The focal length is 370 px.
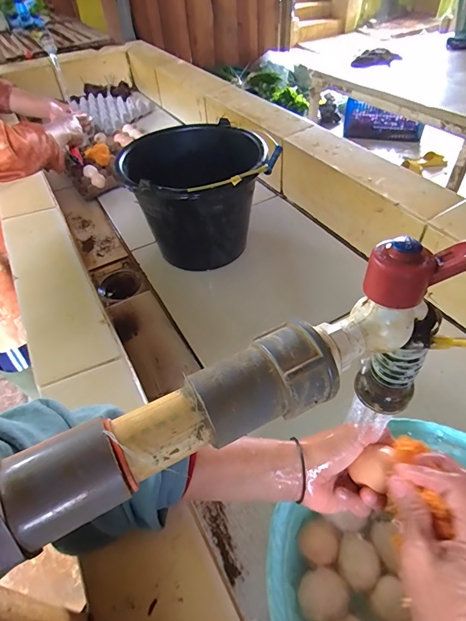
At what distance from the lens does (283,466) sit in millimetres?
305

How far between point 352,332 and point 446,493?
0.562 ft

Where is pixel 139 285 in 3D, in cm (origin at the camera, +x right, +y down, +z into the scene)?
(-19.3, -5.2, 75.8)

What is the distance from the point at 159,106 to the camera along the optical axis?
1347 millimetres

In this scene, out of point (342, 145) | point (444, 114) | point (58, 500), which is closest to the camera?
point (58, 500)

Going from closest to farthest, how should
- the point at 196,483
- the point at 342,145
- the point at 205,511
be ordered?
1. the point at 196,483
2. the point at 205,511
3. the point at 342,145

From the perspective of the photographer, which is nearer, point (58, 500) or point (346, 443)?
point (58, 500)

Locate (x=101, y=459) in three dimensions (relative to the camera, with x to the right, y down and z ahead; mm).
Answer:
(-46, 52, 128)

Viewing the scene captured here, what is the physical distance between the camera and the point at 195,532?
1.014 feet

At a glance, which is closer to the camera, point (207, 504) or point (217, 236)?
point (207, 504)

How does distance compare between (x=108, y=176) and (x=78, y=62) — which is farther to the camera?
(x=78, y=62)

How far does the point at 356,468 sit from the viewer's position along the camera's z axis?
323 millimetres

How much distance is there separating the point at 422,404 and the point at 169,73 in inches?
49.57

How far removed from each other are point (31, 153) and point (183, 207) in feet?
1.232

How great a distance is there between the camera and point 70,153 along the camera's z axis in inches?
37.50

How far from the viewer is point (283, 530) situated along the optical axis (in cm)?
34.8

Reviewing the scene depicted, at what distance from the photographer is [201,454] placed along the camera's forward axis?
0.297 metres

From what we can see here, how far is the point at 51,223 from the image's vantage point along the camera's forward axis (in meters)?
0.620

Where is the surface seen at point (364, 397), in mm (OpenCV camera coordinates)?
(95, 63, 265)

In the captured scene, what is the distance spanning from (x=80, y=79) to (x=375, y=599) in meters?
1.689

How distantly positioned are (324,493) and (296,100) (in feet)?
8.830

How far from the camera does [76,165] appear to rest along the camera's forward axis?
3.210ft

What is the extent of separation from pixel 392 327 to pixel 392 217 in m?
0.523
